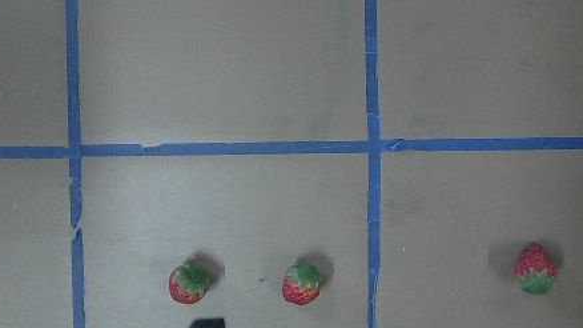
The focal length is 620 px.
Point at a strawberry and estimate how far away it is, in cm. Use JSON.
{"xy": [535, 271], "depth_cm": 48.4}
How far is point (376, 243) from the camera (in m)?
0.51
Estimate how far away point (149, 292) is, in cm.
50.9
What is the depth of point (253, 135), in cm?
50.4
